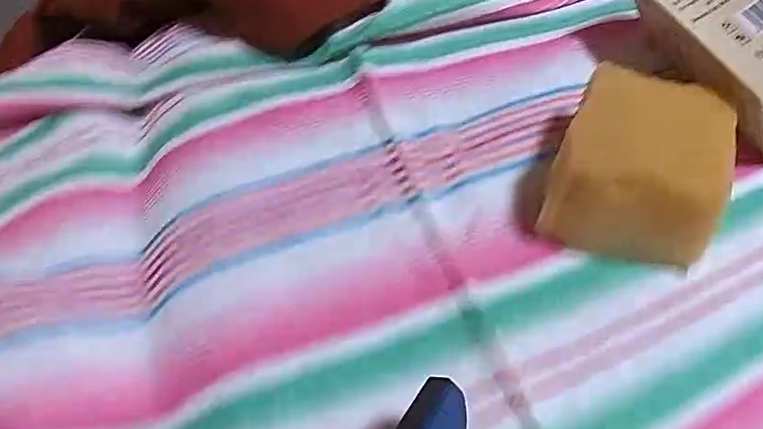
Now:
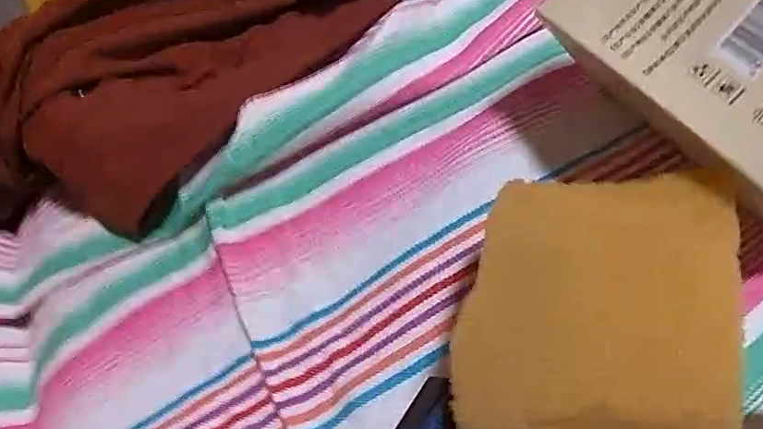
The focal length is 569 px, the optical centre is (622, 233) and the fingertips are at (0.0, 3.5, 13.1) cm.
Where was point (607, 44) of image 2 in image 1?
[669, 1]
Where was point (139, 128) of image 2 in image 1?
out of view
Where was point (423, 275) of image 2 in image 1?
[520, 118]
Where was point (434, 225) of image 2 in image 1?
[529, 92]
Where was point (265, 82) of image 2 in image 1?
out of view
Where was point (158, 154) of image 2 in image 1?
[326, 3]
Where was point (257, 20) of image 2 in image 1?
out of view
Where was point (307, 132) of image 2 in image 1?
[438, 18]
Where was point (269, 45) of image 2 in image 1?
out of view
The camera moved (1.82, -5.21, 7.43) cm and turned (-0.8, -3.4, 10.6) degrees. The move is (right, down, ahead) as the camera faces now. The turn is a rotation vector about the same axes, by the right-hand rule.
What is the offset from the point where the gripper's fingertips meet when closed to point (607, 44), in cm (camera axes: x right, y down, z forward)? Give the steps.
Match in image 1: (669, 1)
Lens distortion: too large to triangulate
Depth ≈ 14.3 cm
Right of the camera ≈ -0.4 cm
Down from the camera ≈ -4.9 cm
From the fingertips = (right, down, depth) − fingertips = (-0.4, -4.9, 14.3) − (0.0, 3.5, 13.1) = (-0.4, -8.4, 1.2) cm
Would the fingertips close on that exact spot? no
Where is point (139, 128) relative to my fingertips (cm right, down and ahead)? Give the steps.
Match in image 1: out of view, so can't triangulate
Depth ≈ 14.0 cm
Right of the camera ≈ -16.5 cm
Down from the camera ≈ -3.6 cm
From the fingertips = (right, down, depth) − fingertips = (-16.5, -3.6, 14.0) − (0.0, 3.5, 13.1) = (-16.5, -7.1, 0.9) cm
Would the fingertips close on that exact spot? no
